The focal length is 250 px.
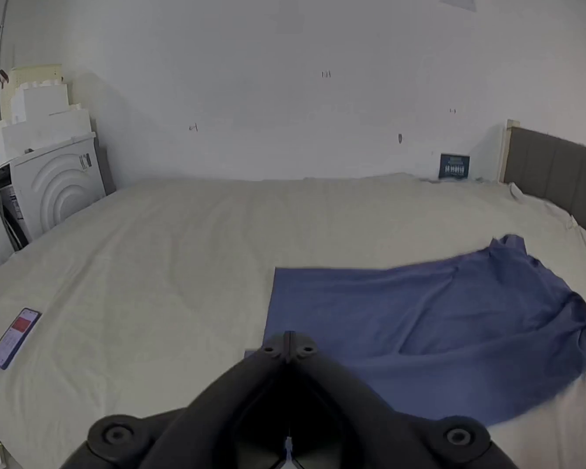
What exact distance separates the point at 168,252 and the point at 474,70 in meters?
1.454

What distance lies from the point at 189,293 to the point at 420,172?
3.689 feet

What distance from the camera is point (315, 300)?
1.312ft

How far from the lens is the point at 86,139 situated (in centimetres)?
94.5

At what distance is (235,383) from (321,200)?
75.4 centimetres

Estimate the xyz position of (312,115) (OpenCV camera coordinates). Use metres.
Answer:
(0.088, -0.527, 1.012)

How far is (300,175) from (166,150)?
2.334ft

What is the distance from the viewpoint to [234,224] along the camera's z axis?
0.656 metres

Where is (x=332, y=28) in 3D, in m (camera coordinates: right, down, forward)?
(0.172, -0.880, 0.814)

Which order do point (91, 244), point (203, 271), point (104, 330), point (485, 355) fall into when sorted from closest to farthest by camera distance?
1. point (485, 355)
2. point (104, 330)
3. point (203, 271)
4. point (91, 244)

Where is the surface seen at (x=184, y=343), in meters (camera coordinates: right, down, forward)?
(-0.160, 0.164, 0.326)

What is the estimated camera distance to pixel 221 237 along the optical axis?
0.597 metres

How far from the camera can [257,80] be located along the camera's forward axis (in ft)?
3.126

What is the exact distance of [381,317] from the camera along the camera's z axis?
36.0 cm

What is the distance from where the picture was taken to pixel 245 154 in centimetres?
112.2

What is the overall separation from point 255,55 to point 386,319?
1.110 metres

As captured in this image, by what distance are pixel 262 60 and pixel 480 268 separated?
3.600 feet

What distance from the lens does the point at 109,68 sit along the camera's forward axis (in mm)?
913

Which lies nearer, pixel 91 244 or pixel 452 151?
pixel 91 244

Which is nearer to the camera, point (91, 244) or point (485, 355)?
point (485, 355)

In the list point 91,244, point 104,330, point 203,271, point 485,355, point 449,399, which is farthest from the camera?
point 91,244

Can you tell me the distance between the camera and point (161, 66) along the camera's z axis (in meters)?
0.924

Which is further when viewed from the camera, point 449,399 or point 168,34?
point 168,34
